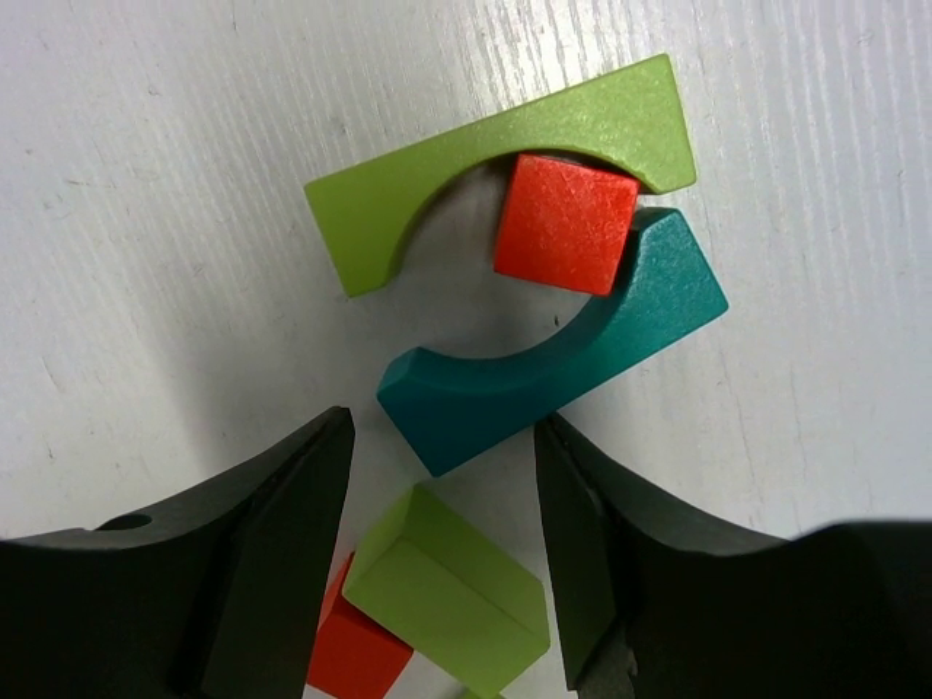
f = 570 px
If the red block at pixel 357,656 and the lime-green arch at pixel 612,125 traded places, would the red block at pixel 357,656 then be on the right or left of the lime-green arch at pixel 612,125 in the photo? -> right
If the lime-green arch at pixel 612,125 is to end up where the lime-green block at pixel 443,590 is now, must it go left or right in the camera view? -> left
Would 'it's to the right of the red block at pixel 357,656' be a correct hint for locating the teal arch at pixel 554,379 in this photo? -> yes
